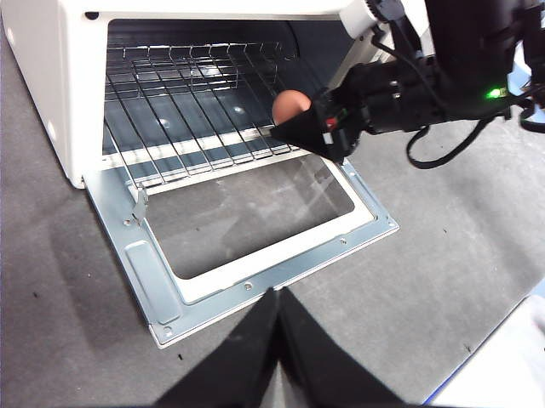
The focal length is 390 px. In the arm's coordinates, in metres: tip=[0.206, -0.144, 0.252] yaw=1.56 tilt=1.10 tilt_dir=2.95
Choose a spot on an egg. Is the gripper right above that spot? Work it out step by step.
Egg: pixel (292, 102)
Where the gripper would land: below the image
Gap right in the image ≈ 0.053 m
Gap up in the image ≈ 0.284 m
Image right, in the arm's axes = (cos(yaw), sin(yaw)) = (cos(1.56), sin(1.56)) = (0.011, 1.000)
Image up, in the arm's axes = (-sin(yaw), cos(yaw)) = (-1.000, 0.011)
Move = gap right * image right + gap up * image up = 0.053 * (0.011, 1.000) + 0.284 * (-1.000, 0.011) = (-0.283, 0.056) m
New position = tip + move = (0.206, -0.144) + (-0.283, 0.056) = (-0.077, -0.088) m
Distance to move = sqrt((-0.283)^2 + 0.056^2) = 0.288 m
Lined up (within 0.02 m)? 0.288 >= 0.02, so no
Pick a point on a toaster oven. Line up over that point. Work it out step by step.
Toaster oven: pixel (154, 93)
Where the gripper would land: below the image
Gap right in the image ≈ -0.089 m
Gap up in the image ≈ 0.332 m
Image right, in the arm's axes = (cos(yaw), sin(yaw)) = (cos(1.56), sin(1.56)) = (0.011, 1.000)
Image up, in the arm's axes = (-sin(yaw), cos(yaw)) = (-1.000, 0.011)
Move = gap right * image right + gap up * image up = -0.089 * (0.011, 1.000) + 0.332 * (-1.000, 0.011) = (-0.333, -0.085) m
New position = tip + move = (0.206, -0.144) + (-0.333, -0.085) = (-0.127, -0.229) m
Distance to move = sqrt((-0.333)^2 + (-0.085)^2) = 0.344 m
Lined up before the move (within 0.02 m)? 0.344 >= 0.02, so no
